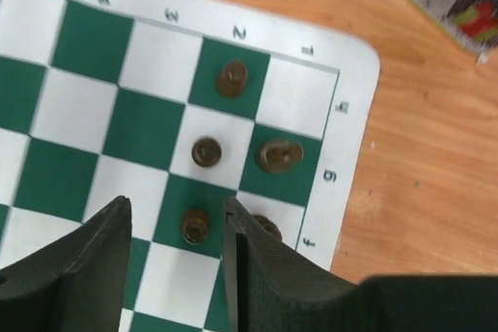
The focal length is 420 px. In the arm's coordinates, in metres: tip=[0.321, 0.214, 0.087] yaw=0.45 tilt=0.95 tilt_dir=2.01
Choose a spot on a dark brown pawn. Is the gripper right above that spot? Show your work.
Dark brown pawn: at (194, 219)
Going straight down, the gripper lands at: (178, 202)
Gap right in the image ≈ 0.008 m
Gap up in the image ≈ -0.008 m
Image right, in the arm's axes = (cos(yaw), sin(yaw)) = (cos(0.45), sin(0.45)) = (0.900, 0.435)
Image up, in the arm's axes = (-sin(yaw), cos(yaw)) = (-0.435, 0.900)
Move = gap right × image right + gap up × image up = 0.008 × (0.900, 0.435) + (-0.008) × (-0.435, 0.900) = (0.011, -0.004) m
Target = tip + move = (0.321, 0.214) + (0.011, -0.004) = (0.332, 0.210) m
Distance to move = √(0.011² + (-0.004)²) = 0.012 m
Lined up (within 0.02 m)? 0.012 < 0.02, so yes
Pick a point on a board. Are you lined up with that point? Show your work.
Board: at (38, 107)
Going straight down, the gripper lands at: (178, 202)
Gap right in the image ≈ -0.074 m
Gap up in the image ≈ 0.049 m
Image right, in the arm's axes = (cos(yaw), sin(yaw)) = (cos(0.45), sin(0.45)) = (0.900, 0.435)
Image up, in the arm's axes = (-sin(yaw), cos(yaw)) = (-0.435, 0.900)
Move = gap right × image right + gap up × image up = -0.074 × (0.900, 0.435) + 0.049 × (-0.435, 0.900) = (-0.088, 0.012) m
Target = tip + move = (0.321, 0.214) + (-0.088, 0.012) = (0.233, 0.226) m
Distance to move = √((-0.088)² + 0.012²) = 0.089 m
Lined up (within 0.02 m)? 0.089 ≥ 0.02, so no
